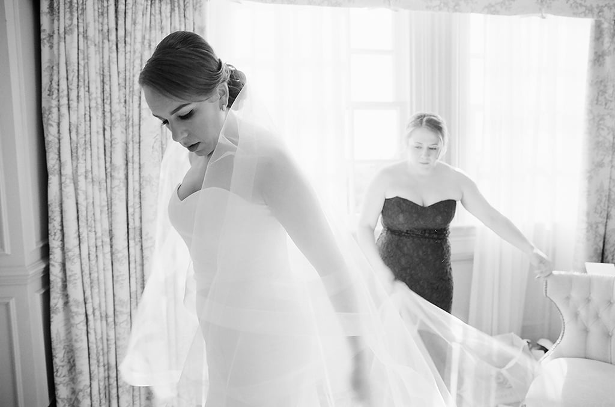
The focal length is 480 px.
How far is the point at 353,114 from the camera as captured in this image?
3.32 metres

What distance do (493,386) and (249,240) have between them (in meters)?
1.18

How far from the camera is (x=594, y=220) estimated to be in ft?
11.2

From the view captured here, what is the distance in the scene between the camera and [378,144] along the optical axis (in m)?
3.38

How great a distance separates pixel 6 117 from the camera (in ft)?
7.59

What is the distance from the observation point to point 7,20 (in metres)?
2.26

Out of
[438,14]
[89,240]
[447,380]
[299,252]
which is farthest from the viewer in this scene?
[438,14]

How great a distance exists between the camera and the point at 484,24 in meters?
3.24

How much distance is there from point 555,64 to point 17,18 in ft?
10.7

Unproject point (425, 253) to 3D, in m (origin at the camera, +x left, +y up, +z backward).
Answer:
(-0.60, -0.26, -2.45)

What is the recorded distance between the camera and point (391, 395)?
1.10m

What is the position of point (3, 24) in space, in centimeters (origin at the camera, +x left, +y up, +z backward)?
(142, 84, -226)

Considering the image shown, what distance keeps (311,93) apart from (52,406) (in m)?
2.35

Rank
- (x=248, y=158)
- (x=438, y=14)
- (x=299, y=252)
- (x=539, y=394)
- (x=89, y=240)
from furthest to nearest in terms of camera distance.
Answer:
(x=438, y=14) → (x=89, y=240) → (x=539, y=394) → (x=299, y=252) → (x=248, y=158)

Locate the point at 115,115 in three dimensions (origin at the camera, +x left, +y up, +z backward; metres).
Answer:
(1.04, 0.47, -2.62)

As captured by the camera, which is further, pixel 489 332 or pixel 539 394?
pixel 489 332

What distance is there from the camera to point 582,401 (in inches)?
82.2

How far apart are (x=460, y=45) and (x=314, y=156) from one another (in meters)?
1.29

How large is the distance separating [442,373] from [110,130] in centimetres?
208

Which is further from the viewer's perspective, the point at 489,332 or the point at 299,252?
the point at 489,332

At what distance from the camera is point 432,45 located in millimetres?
3252

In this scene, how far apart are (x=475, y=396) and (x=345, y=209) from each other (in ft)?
5.20

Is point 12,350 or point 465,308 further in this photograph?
point 465,308
